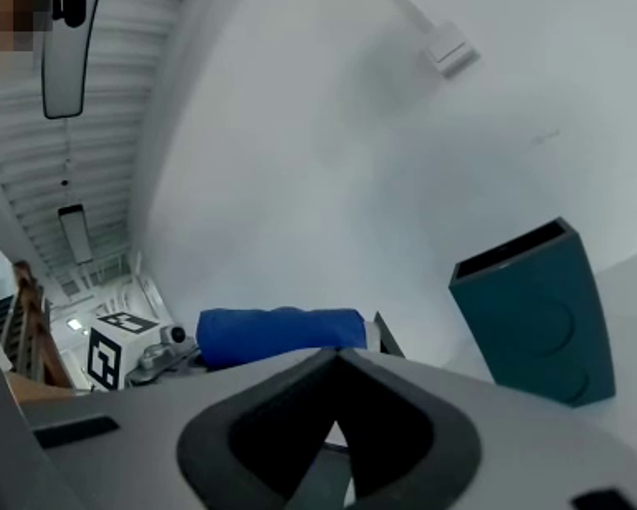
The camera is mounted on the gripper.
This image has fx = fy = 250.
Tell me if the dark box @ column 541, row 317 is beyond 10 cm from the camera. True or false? True.
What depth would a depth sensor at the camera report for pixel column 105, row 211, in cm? 219.2 cm.
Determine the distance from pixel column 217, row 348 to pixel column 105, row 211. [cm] 300.5 cm.
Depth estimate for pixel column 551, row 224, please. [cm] 21.1 cm.
